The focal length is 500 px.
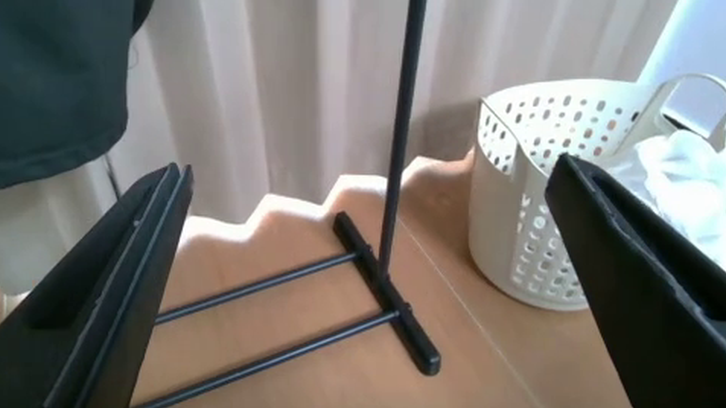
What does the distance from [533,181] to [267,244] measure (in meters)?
0.576

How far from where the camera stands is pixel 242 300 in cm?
97.3

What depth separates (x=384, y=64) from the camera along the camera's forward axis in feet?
3.418

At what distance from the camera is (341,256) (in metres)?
1.050

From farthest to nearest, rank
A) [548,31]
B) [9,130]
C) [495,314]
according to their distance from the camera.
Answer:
[548,31], [495,314], [9,130]

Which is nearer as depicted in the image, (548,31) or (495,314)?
(495,314)

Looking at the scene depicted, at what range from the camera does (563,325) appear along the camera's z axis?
38.88 inches

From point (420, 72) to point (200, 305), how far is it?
67.0 centimetres

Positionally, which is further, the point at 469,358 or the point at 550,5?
the point at 550,5

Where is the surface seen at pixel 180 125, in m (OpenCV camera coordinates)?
(-0.341, -0.146, 0.902)

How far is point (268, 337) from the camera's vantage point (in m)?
0.916

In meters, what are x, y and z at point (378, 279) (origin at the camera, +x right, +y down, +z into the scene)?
(0.027, 0.148, 0.992)

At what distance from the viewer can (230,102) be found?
2.940ft

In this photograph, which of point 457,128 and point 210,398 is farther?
point 457,128

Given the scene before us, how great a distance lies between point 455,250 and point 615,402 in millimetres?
407

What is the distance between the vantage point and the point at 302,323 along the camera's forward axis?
0.944 m

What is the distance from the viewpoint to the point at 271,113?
101.0 centimetres

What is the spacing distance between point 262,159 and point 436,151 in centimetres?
47.0

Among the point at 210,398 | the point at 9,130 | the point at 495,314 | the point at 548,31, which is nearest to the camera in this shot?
the point at 9,130

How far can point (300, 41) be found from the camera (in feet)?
2.947

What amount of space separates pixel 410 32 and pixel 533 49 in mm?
668

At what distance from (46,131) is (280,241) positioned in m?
0.793

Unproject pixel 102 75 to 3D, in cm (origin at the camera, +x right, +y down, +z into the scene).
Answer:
(-19.5, -9.7, 35.8)
